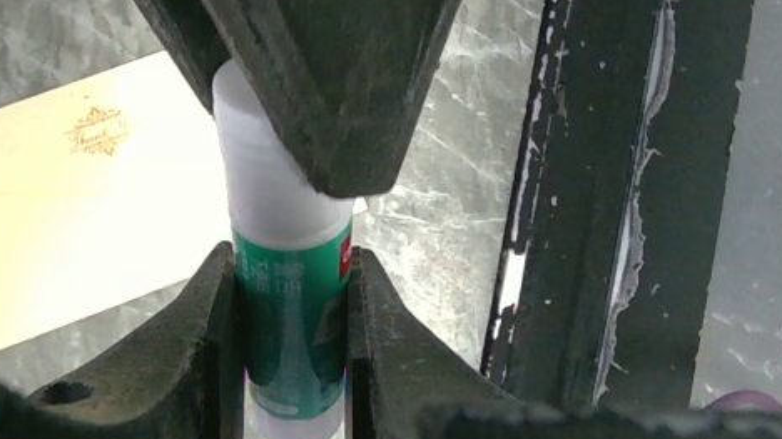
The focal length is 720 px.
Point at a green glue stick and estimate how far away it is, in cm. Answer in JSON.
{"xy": [289, 221], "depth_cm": 10.4}
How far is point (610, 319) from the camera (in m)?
0.388
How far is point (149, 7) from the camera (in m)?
0.091
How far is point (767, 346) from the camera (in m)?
0.401
